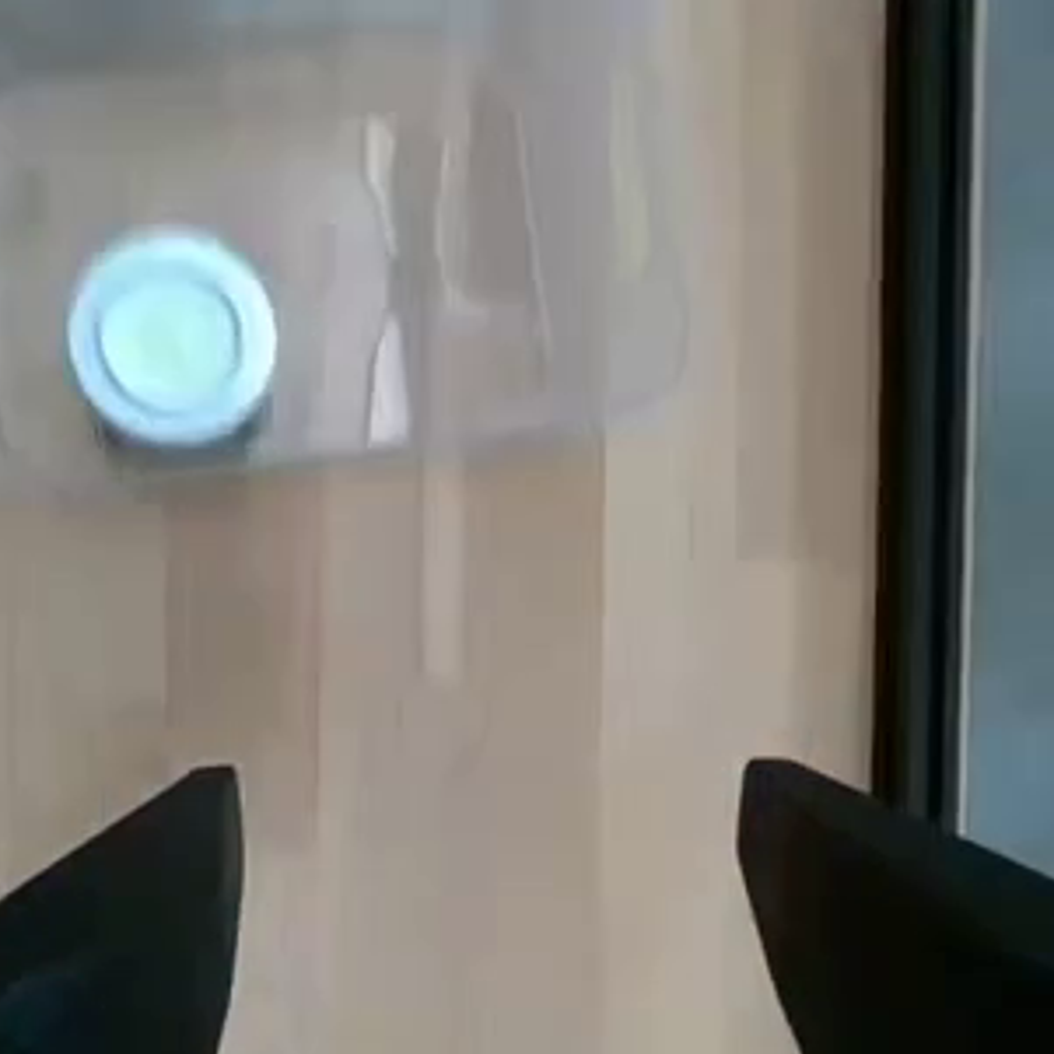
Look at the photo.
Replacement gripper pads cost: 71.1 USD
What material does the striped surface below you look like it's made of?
It looks like wood.
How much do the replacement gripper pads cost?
71.1 USD
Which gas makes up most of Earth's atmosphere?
Nitrogen
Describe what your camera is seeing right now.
Two dark gripper fingers are held over a light striped surface, with a clear plastic-looking item and a round pale blue-white object on the far left and a dark strip along the right.
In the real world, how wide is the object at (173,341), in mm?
46
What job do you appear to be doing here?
I seem to be moving my open gripper over the surface, perhaps to pick something up, but the exact task isn't clear.
